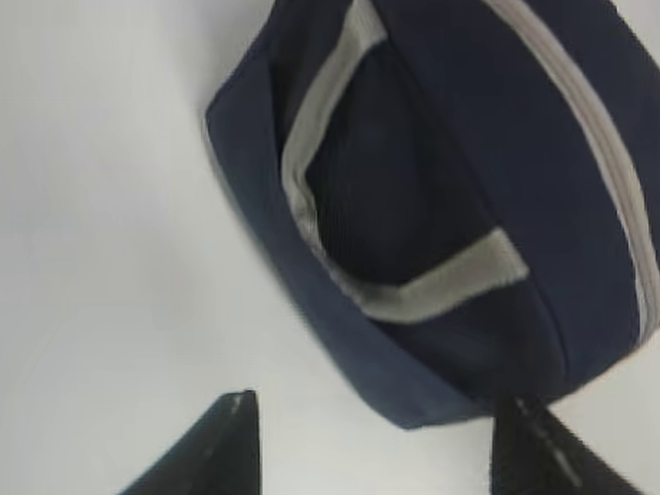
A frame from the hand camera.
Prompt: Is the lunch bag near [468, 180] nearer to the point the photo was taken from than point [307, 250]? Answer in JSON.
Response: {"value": true}

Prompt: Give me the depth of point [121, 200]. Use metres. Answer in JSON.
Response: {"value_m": 0.464}

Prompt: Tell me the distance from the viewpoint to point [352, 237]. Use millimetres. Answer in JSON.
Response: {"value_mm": 338}

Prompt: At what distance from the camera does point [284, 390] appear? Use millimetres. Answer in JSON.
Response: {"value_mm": 452}

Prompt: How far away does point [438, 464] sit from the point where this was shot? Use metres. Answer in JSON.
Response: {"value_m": 0.456}

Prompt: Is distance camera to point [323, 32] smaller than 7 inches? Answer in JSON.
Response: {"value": false}

